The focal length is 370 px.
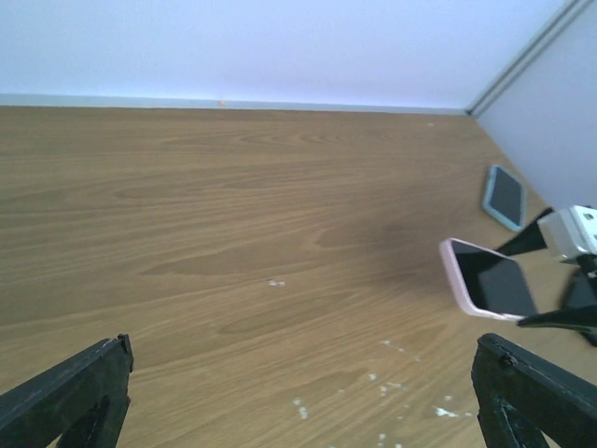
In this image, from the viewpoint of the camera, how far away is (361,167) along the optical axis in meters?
0.547

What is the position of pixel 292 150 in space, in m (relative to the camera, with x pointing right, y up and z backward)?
(-0.006, 0.106, -0.506)

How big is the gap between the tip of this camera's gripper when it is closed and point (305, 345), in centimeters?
26.9

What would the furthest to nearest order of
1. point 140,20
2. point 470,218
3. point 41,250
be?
point 470,218 > point 140,20 > point 41,250

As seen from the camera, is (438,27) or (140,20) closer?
(140,20)

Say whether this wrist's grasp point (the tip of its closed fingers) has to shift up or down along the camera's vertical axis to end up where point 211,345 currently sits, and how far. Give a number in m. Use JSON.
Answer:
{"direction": "down", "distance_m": 0.068}

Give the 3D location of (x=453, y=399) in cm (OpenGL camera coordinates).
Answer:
(16.6, -18.3, -38.5)

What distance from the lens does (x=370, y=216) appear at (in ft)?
1.621

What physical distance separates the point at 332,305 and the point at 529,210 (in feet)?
1.676

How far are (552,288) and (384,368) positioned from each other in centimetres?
37.4

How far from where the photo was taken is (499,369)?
81mm

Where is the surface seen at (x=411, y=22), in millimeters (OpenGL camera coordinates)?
(177, 316, -559)

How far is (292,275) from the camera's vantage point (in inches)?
15.41

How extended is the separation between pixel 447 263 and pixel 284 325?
16.9 centimetres

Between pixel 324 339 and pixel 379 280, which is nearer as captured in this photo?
pixel 324 339

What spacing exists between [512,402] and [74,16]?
1.514 ft

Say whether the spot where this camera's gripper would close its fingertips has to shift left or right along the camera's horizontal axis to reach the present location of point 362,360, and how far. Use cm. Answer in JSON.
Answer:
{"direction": "right", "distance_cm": 6.5}

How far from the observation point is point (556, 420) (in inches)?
2.52

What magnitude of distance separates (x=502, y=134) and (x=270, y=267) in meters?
0.714

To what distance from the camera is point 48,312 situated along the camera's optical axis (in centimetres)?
28.3

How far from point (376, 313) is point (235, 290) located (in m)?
0.161

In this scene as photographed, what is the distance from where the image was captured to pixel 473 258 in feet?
1.213

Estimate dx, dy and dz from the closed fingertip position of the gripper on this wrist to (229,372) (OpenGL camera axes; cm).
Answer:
(-5.9, -8.9, -21.6)

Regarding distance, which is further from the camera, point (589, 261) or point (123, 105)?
point (123, 105)

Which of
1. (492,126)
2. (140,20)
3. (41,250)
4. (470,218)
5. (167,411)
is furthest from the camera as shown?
(492,126)

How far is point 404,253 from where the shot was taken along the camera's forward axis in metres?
0.481

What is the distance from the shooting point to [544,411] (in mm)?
67
